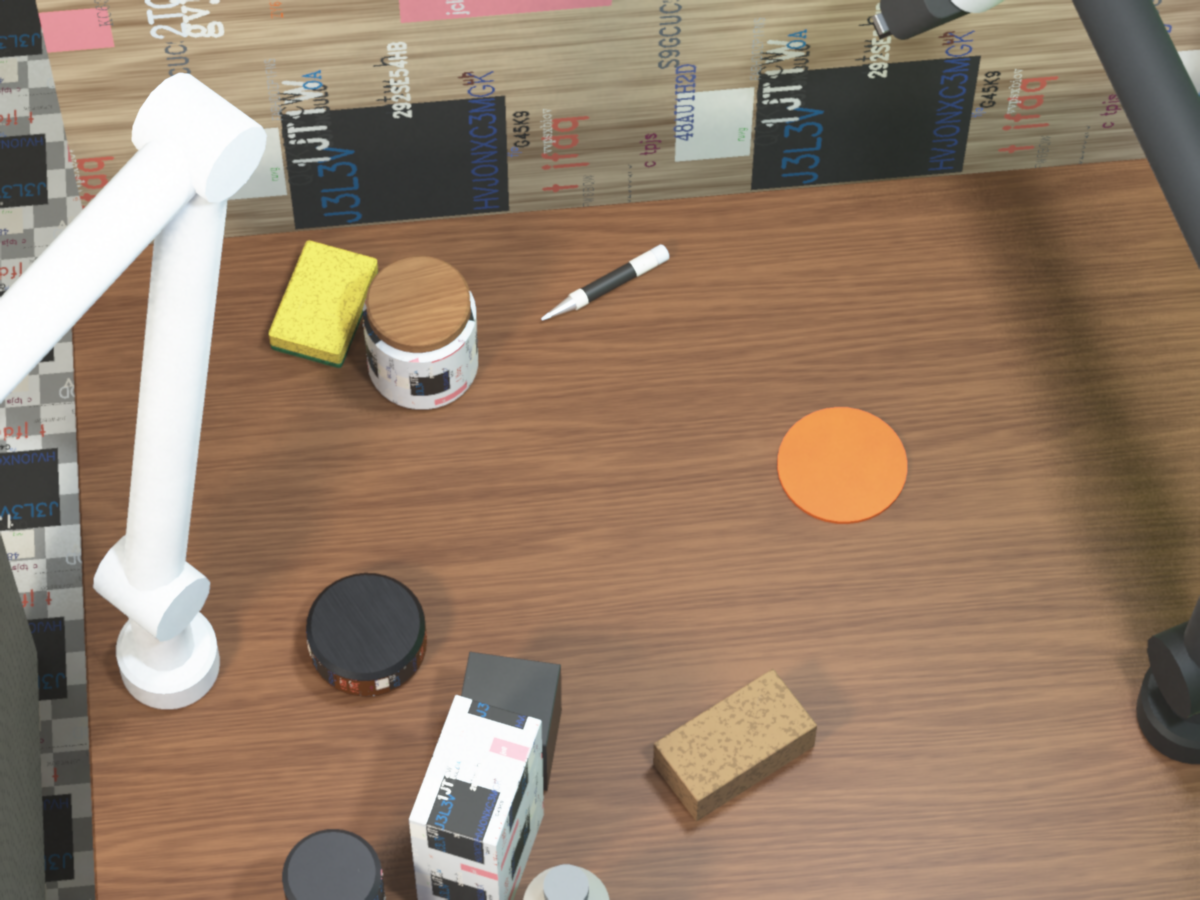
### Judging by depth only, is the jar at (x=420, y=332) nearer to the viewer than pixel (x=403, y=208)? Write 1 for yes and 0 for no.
1

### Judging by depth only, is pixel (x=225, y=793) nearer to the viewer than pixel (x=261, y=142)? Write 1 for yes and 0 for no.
0

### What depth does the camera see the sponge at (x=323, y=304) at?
2.79 m

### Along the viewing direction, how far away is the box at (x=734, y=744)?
2.61 m

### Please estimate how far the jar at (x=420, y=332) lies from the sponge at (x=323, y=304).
0.12 m

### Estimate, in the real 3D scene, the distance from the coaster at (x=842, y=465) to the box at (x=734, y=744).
0.26 m

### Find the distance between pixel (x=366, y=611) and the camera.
2.66 m

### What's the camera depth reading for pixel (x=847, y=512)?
2.74 m

